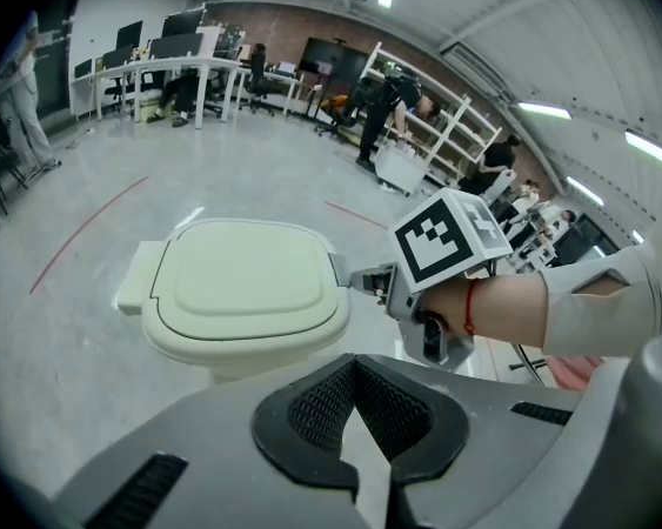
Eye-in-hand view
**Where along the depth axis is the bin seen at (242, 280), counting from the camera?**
around 21 cm

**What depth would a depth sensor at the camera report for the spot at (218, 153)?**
around 118 cm

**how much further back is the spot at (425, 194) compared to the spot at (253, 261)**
around 225 cm

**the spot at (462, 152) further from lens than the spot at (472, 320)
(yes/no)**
yes

